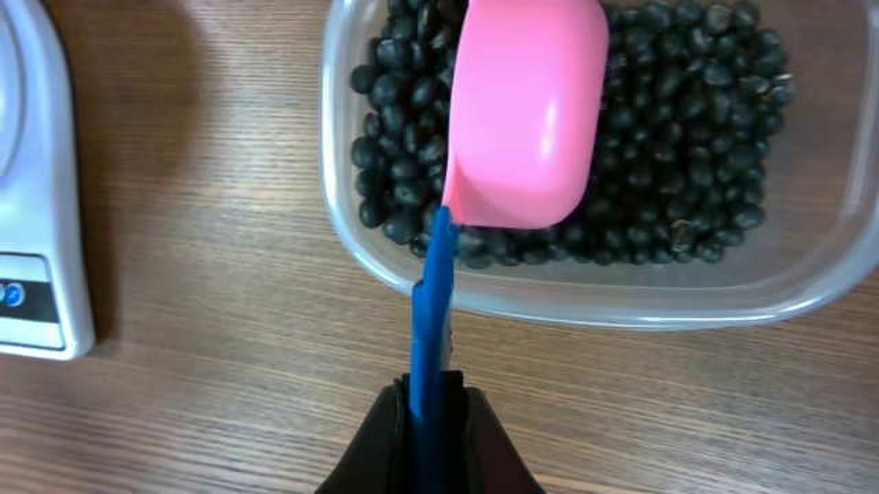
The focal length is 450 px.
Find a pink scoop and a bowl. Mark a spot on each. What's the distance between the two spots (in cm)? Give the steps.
Pink scoop: at (532, 48), depth: about 11.5 cm
Bowl: at (599, 290), depth: about 13.5 cm
Offset in the image plane: about 6.9 cm
Depth offset = 13.5 - 11.5 = 2.0 cm
Total distance = sqrt(offset in the image plane^2 + depth offset^2) = sqrt(6.9^2 + 2.0^2) = 7.2 cm
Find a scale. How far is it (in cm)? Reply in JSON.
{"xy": [47, 327], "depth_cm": 24.0}
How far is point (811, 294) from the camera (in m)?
0.12
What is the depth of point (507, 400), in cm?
21.3
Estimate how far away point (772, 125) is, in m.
0.15
